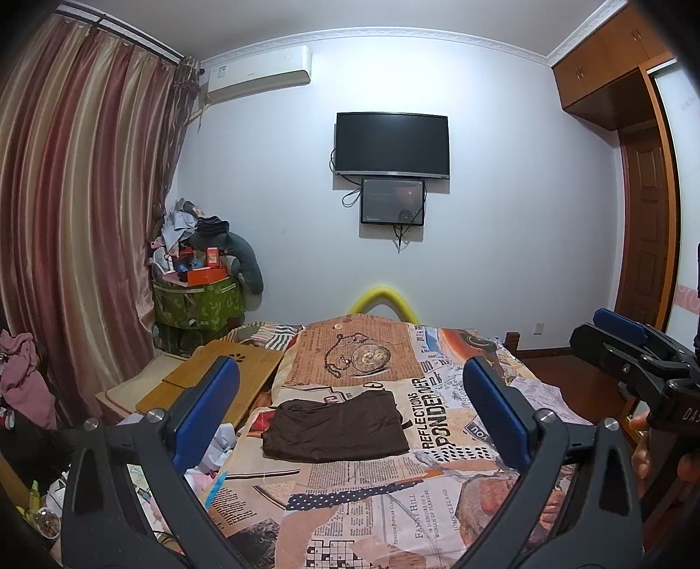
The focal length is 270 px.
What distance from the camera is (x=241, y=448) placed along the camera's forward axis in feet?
1.364

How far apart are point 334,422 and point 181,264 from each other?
62.33 inches

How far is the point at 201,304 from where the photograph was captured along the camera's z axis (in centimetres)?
146.2

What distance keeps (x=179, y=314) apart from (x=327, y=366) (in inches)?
48.55

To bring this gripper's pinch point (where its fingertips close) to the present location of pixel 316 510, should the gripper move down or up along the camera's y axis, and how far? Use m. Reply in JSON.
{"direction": "down", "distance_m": 0.279}

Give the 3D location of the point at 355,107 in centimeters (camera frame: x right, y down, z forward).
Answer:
(3.4, -119.3, 153.4)

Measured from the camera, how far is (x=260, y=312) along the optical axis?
192.6 cm

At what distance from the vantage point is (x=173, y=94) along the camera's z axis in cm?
136.1

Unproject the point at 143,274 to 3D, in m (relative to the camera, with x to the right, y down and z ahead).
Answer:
(-1.408, -0.067, 1.438)

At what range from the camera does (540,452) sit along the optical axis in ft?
0.162

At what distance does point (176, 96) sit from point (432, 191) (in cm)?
209.0

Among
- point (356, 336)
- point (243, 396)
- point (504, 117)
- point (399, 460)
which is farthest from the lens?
point (504, 117)

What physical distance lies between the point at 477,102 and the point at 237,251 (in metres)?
1.972

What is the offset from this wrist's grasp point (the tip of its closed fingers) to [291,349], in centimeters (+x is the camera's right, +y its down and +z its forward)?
(-22.0, 21.0, 83.4)

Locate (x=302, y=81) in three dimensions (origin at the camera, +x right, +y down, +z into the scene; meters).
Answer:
(-0.338, -1.445, 1.499)

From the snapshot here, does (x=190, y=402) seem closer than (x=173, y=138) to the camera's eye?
Yes

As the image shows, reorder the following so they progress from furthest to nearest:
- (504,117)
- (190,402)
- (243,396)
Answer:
(504,117) > (243,396) > (190,402)

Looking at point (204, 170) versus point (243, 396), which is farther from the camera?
point (204, 170)

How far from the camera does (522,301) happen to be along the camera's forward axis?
1694 millimetres

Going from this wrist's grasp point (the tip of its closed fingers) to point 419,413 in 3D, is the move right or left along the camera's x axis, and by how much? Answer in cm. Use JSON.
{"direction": "right", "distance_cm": 14.6}

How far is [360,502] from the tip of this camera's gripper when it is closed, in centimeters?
31.1

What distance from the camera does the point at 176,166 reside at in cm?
172.5

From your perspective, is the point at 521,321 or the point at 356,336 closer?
the point at 356,336

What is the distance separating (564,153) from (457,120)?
940 mm

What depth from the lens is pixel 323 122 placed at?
1583 millimetres

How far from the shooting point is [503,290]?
66.67 inches

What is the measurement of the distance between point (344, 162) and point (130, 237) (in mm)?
1505
